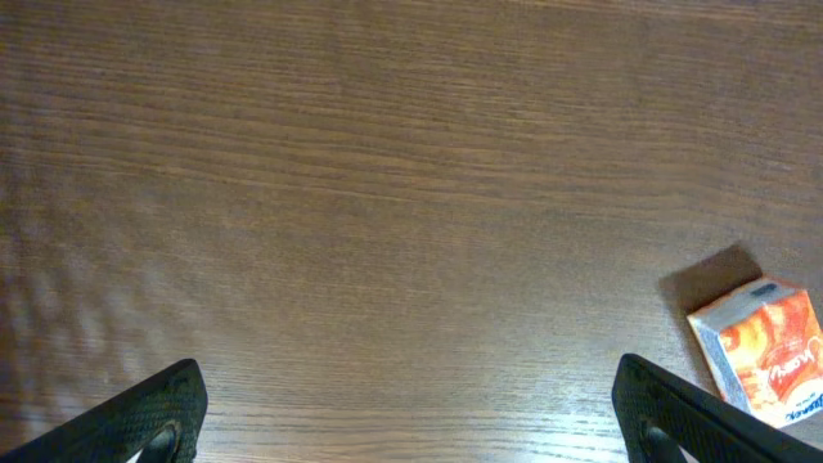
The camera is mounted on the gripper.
Does the orange box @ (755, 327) lie left or right of the jaws? Format: JSON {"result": "right"}
